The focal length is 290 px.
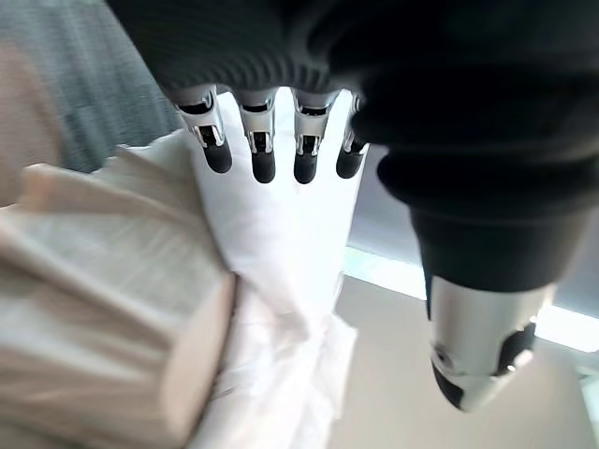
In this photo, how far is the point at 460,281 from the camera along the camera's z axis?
70mm

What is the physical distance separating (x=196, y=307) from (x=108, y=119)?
0.701 metres

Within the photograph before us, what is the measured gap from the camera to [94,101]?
2.353ft

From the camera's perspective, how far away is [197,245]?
38.8 centimetres

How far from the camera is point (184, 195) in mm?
445

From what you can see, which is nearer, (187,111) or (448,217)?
(448,217)

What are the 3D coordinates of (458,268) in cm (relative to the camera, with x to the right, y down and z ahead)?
(3.6, 0.6, 6.9)

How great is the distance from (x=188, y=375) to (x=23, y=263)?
0.696 feet

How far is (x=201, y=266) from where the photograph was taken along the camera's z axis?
0.370 m

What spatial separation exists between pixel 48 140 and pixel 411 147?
0.873 metres

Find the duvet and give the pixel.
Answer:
(281, 242)

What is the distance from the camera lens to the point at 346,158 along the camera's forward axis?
162 millimetres

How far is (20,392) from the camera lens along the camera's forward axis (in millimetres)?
305

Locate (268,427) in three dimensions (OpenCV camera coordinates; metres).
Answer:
(-0.050, 0.244, 0.387)

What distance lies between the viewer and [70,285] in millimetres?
312

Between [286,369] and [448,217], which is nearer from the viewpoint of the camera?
[448,217]

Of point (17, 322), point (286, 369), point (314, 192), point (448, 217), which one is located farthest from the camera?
point (314, 192)

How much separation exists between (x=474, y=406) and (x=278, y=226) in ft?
1.069
